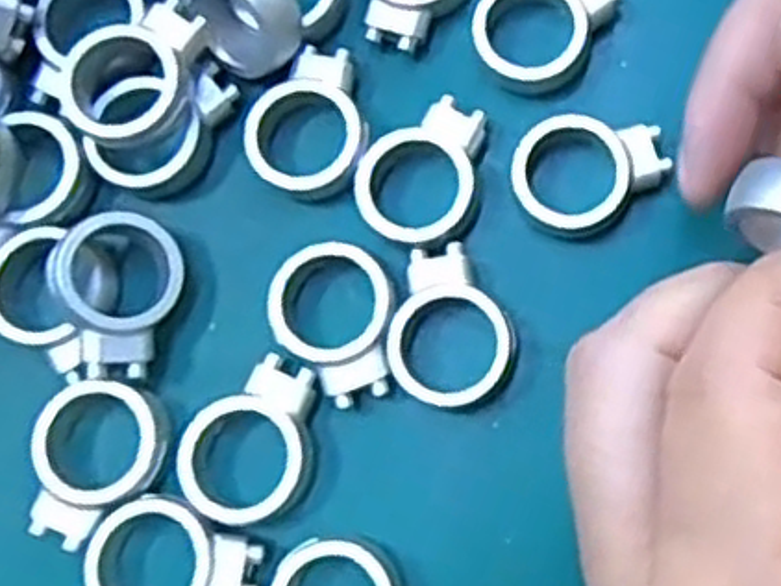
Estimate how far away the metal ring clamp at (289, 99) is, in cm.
24.3
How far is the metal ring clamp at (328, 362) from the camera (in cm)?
23.4
